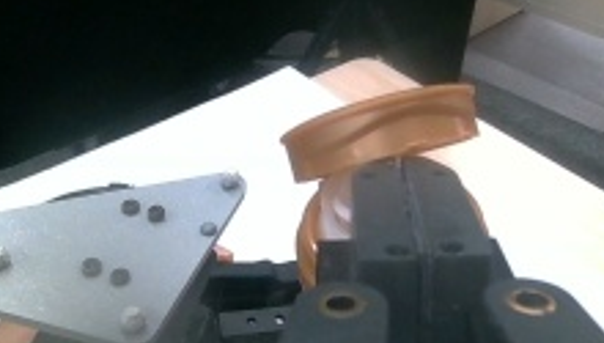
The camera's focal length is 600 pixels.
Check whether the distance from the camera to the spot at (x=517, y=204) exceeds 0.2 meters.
Yes.
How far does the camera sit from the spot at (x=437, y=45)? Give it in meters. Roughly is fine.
Roughly 1.49 meters.
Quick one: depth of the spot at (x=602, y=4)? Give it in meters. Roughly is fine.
Roughly 1.42 meters.
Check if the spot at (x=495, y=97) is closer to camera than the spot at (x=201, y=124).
No.
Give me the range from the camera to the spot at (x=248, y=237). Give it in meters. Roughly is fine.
Roughly 0.44 meters.
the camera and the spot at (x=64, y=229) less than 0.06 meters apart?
No.
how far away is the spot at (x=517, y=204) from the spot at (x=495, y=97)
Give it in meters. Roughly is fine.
Roughly 1.40 meters.
